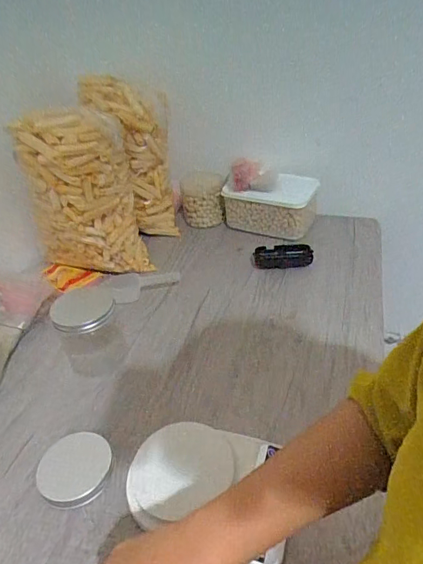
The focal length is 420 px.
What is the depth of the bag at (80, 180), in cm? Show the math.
Edge pixels: (58, 109), (99, 271)
Physical size ≈ 29.8 cm
Size in pixels = √((99 - 58)² + (271 - 109)²) = 167 px
Distance from the camera = focal length × physical size / size in pixels = 420 × 29.8 / 167 = 74.9 cm
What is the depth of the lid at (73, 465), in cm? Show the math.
Edge pixels: (36, 469), (110, 469)
Physical size ≈ 8.7 cm
Size in pixels = 110 - 36 = 74 px
Distance from the camera = focal length × physical size / size in pixels = 420 × 8.7 / 74 = 49.4 cm
